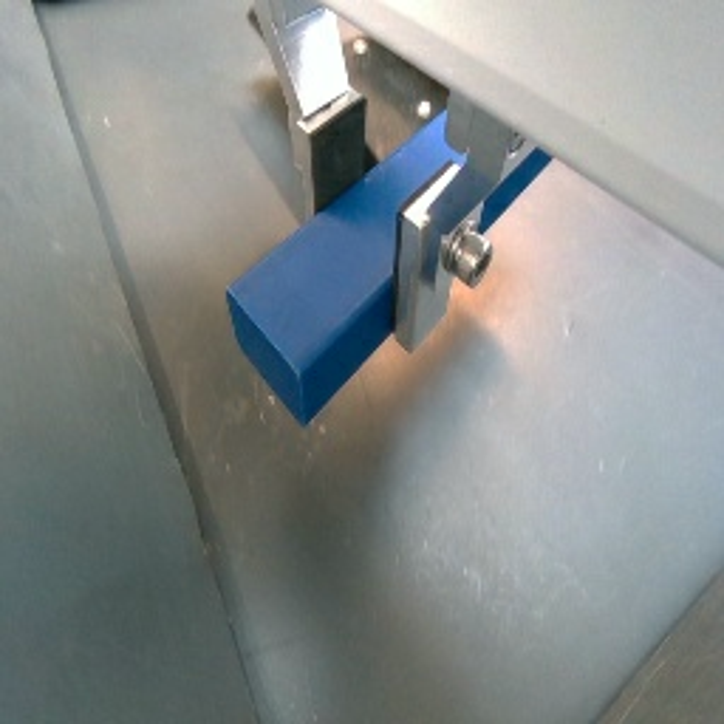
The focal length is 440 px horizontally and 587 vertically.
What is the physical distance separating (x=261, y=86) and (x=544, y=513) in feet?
0.900

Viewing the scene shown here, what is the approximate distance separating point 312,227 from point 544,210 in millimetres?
165

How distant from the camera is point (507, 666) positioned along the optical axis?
14.0 centimetres

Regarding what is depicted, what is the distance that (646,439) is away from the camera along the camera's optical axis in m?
0.181

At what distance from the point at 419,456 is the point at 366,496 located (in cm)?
2.5

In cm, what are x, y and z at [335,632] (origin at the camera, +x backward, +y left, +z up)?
(-14.3, 0.6, -6.6)

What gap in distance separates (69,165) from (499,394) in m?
0.234

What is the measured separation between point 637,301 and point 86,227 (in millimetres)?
270

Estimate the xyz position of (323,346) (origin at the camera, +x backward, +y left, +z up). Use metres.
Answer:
(-0.124, 0.008, 0.003)

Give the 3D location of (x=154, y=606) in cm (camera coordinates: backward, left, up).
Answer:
(-12.1, 5.5, -5.1)

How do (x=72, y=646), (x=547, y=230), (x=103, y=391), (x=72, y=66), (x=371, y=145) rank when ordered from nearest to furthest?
(x=72, y=646) < (x=103, y=391) < (x=547, y=230) < (x=371, y=145) < (x=72, y=66)

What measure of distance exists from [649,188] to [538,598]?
12.3 centimetres

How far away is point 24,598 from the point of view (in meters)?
0.101

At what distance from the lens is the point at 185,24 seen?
35.3 centimetres

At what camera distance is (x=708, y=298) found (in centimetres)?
22.2

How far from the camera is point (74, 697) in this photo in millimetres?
97

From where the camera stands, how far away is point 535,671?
0.139 metres

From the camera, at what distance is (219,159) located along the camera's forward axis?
26.6 cm

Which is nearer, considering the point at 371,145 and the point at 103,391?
the point at 103,391

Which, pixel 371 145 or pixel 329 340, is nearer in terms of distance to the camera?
pixel 329 340

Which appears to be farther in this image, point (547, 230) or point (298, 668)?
point (547, 230)

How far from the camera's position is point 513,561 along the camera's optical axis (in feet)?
0.511

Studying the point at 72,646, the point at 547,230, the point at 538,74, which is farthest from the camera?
the point at 547,230
